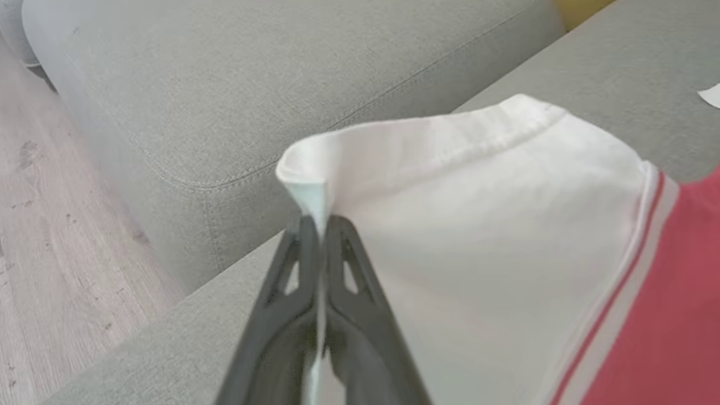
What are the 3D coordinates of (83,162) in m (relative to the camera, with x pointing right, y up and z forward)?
(-0.659, 0.096, 1.099)

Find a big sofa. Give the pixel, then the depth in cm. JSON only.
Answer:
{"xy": [280, 23], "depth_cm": 58.8}

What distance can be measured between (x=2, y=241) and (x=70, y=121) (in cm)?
45.1

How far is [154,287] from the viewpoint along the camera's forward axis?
31.30 inches

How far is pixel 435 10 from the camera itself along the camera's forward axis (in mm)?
575

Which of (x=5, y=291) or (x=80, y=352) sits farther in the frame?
(x=5, y=291)

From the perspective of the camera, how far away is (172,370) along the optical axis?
0.263 meters

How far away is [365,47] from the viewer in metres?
0.534

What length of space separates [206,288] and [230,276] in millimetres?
18

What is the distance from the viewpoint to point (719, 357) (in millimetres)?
199

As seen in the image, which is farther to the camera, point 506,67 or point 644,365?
point 506,67

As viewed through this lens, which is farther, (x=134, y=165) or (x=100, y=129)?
(x=100, y=129)

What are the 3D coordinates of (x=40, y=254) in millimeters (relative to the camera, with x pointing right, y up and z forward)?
(-624, -103, 892)

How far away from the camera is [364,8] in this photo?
23.28 inches

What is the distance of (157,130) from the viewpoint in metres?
0.499

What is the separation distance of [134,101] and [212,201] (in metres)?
0.209

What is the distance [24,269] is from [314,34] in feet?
2.417

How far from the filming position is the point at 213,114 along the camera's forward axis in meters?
0.485
